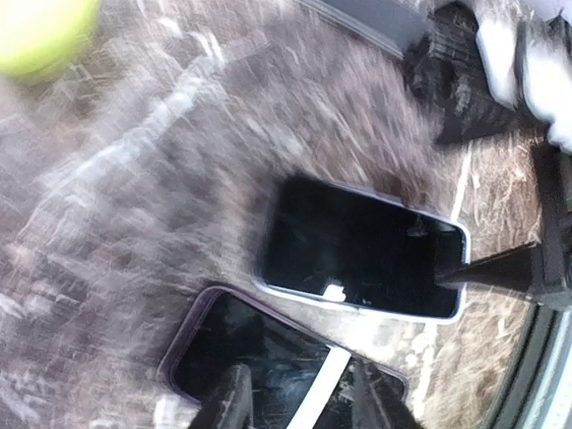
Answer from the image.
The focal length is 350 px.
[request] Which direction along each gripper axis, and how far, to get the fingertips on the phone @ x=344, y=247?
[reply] right by 1.1 inches / down by 1.1 inches / forward by 4.7 inches
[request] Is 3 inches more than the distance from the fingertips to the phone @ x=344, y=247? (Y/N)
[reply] N
